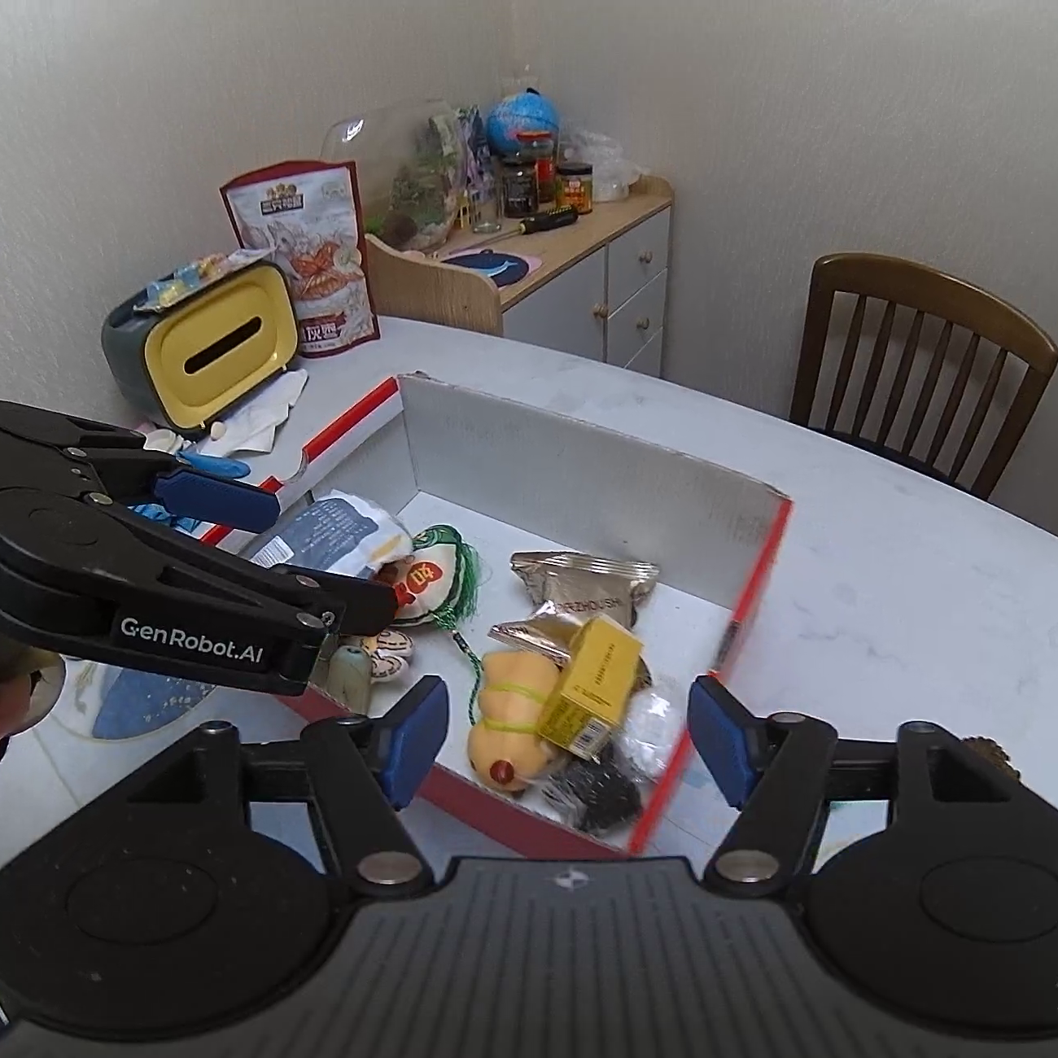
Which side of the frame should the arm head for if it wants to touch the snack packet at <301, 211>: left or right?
left
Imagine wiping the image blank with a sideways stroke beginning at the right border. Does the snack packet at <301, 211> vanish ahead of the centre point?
no
